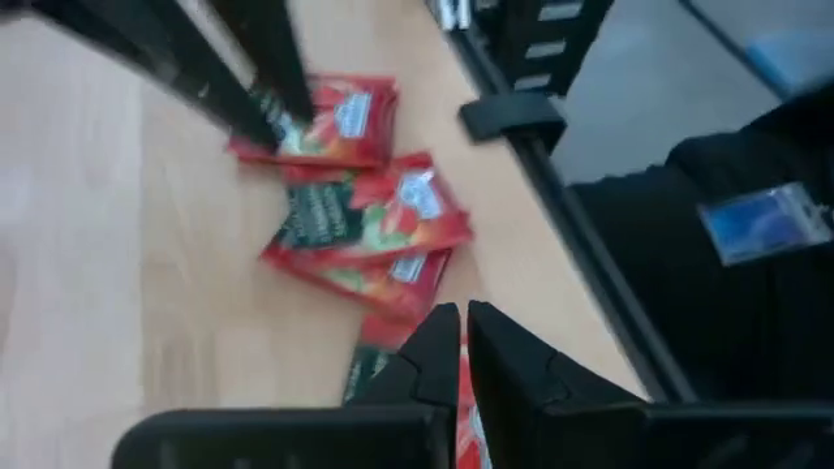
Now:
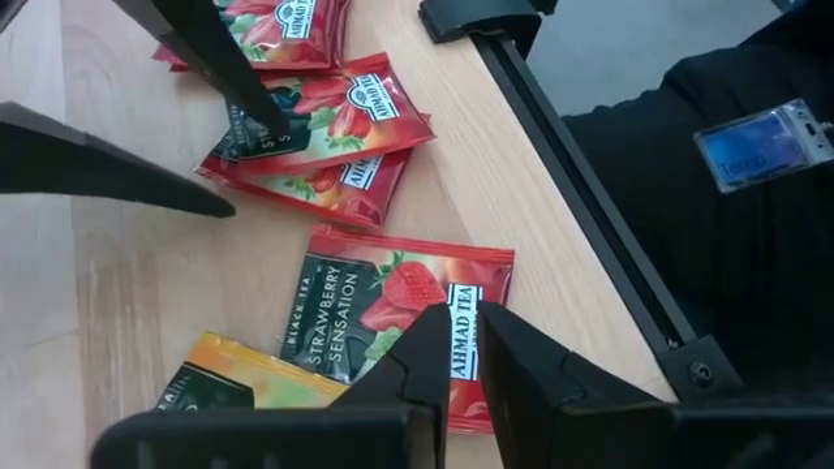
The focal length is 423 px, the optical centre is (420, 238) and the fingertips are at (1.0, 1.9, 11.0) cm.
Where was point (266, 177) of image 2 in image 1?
[323, 268]
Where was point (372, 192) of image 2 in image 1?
[417, 285]
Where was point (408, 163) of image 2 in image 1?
[450, 259]
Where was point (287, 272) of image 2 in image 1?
[338, 361]
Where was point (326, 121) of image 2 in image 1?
[377, 218]
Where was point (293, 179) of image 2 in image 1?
[347, 270]
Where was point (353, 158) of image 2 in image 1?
[401, 253]
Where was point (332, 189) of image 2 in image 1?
[382, 281]
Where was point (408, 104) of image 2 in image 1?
[450, 204]
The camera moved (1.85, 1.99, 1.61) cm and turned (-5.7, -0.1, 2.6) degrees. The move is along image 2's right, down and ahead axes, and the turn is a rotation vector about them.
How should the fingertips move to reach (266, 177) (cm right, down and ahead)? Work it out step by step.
In image 1: (323, 268)
Lens distortion: small
Corrected for the turn = (323, 268) rotated by (5.7, 0.1, -2.6) degrees = (325, 230)
Parallax in x = 325 - 266 = 59 px
Pixels from centre = 325 - 420 = -95 px
Depth = (focal length * move right - pixels from centre * move ahead) / parallax = (423 * 1.85 - (-95) * 1.61) / 59 = (782.55 - (-152.95)) / 59 = 935.5 / 59 = 15.9 cm
Right of the camera = (x - centre x) * depth / focal length = (266 - 420) * 15.9 / 423 = -5.8 cm
Down from the camera = (y - centre y) * depth / focal length = (177 - 238) * 15.9 / 423 = -2.3 cm
Offset = (right, down, depth) - fingertips = (-5.8, -2.3, 15.9) - (1.0, 1.9, 11.0) = (-6.8, -4.2, 4.9) cm
Is that point where the fingertips would close? no
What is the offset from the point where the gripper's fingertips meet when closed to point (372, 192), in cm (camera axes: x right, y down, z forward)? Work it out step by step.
In image 1: (417, 285)
Lens distortion: small
Corrected for the turn = (417, 285) rotated by (5.7, 0.1, -2.6) degrees = (419, 243)
Parallax in y = 243 - 192 = 51 px
Pixels from centre = 243 - 238 = 5 px
Depth = (focal length * move down - pixels from centre * move ahead) / parallax = (423 * 1.99 - 5 * 1.61) / 51 = (841.77 - 8.05) / 51 = 833.72 / 51 = 16.3 cm
Right of the camera = (x - centre x) * depth / focal length = (372 - 420) * 16.3 / 423 = -1.8 cm
Down from the camera = (y - centre y) * depth / focal length = (192 - 238) * 16.3 / 423 = -1.8 cm
Offset = (right, down, depth) - fingertips = (-1.8, -1.8, 16.3) - (1.0, 1.9, 11.0) = (-2.8, -3.7, 5.3) cm
Is that point where the fingertips would close? no
